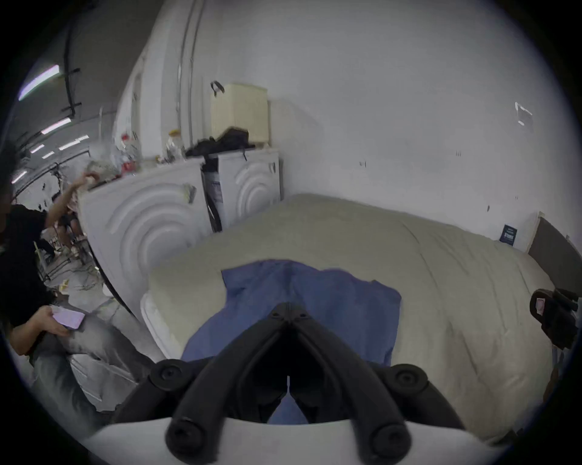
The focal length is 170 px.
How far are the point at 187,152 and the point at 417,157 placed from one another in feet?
4.471

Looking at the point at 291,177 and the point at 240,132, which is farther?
the point at 291,177

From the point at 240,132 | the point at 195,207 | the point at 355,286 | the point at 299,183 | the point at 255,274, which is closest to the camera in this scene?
the point at 355,286

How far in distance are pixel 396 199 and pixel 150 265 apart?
4.497 ft

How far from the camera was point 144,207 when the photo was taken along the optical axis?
467 millimetres

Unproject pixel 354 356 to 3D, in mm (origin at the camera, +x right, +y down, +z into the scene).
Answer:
(26, 52, 57)

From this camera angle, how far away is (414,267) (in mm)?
468

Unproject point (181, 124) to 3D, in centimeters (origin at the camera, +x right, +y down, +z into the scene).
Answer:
(-95.4, -93.9, 109.0)

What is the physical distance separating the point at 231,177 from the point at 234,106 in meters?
0.502

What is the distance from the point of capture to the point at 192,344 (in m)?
0.277

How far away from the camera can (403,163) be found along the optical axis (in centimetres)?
87.3

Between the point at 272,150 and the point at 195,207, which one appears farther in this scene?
the point at 272,150

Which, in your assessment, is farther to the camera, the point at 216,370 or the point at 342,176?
the point at 342,176

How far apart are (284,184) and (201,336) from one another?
1.255 meters

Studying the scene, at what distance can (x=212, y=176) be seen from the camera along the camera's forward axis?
2.502 ft

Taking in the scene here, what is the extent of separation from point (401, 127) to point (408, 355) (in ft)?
3.710

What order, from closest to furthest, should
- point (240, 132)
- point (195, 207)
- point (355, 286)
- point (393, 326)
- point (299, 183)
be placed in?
point (393, 326), point (355, 286), point (195, 207), point (240, 132), point (299, 183)

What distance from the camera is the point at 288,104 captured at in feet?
3.460

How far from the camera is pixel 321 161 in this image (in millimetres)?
1145

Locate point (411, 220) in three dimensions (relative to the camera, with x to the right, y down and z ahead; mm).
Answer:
(675, -70, 815)

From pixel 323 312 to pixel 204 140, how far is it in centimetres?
106.2

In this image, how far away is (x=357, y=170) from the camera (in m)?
1.049

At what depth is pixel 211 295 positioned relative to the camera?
15.47 inches
